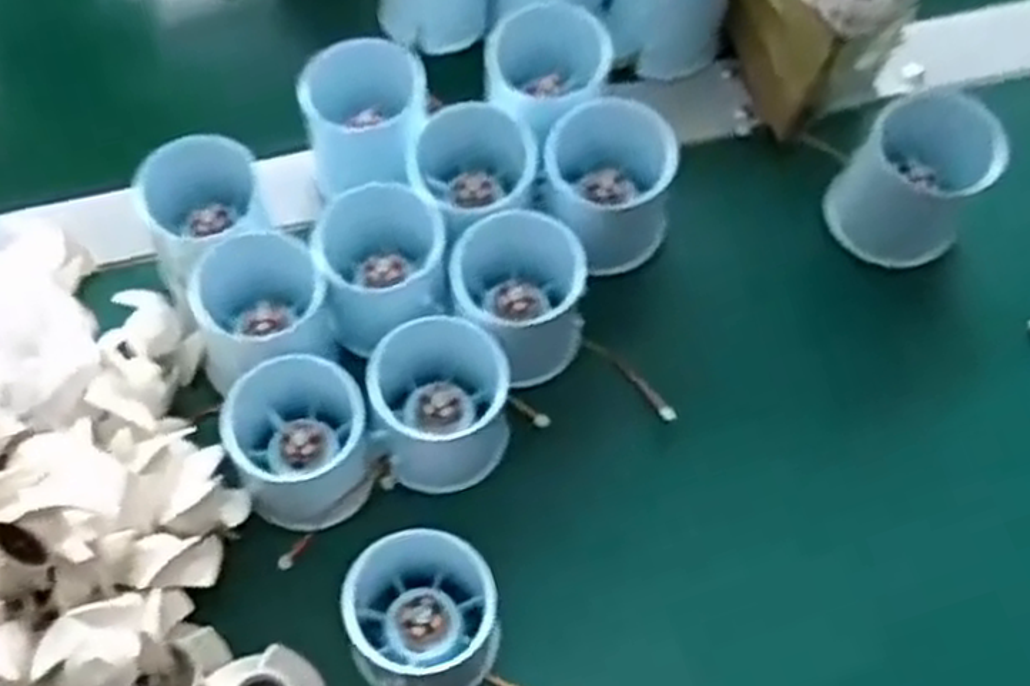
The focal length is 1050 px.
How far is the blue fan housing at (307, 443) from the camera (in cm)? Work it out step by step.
Edge pixels: (297, 354), (297, 532)
Real size ≈ 7.0 cm
Size in the image = 532 − 354 = 178 px
Depth = focal length × real size / size in the image = 1050 × 7.0 / 178 = 41.3 cm
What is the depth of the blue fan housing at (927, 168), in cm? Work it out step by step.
Edge pixels: (976, 97), (859, 260)
Real size ≈ 8.4 cm
Size in the image = √((976 − 859)² + (260 − 97)²) = 201 px
Depth = focal length × real size / size in the image = 1050 × 8.4 / 201 = 43.9 cm
